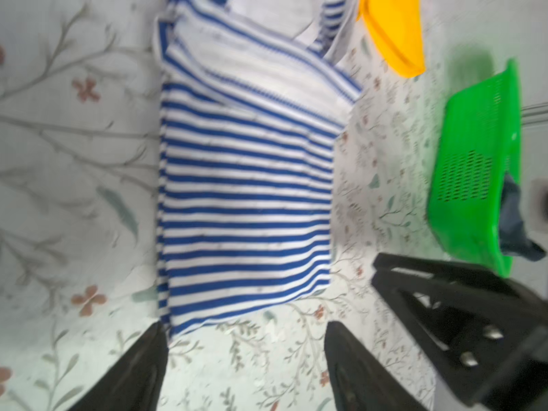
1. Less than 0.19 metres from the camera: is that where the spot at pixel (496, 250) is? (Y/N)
N
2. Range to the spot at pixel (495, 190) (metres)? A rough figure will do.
The depth is 0.40 metres.
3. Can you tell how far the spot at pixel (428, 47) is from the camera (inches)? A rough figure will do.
The depth is 18 inches.
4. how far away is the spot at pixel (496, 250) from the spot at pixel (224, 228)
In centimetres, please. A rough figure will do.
~47 centimetres
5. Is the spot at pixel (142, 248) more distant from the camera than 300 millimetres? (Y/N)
N
